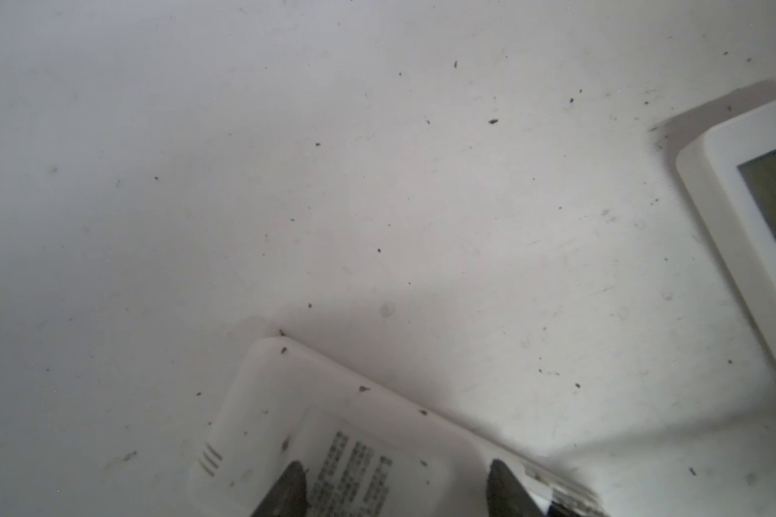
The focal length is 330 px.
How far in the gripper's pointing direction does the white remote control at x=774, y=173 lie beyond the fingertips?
2.1 in
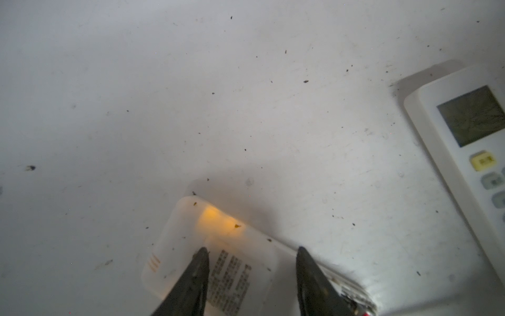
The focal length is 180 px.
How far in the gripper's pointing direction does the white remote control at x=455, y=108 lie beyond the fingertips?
1.9 in
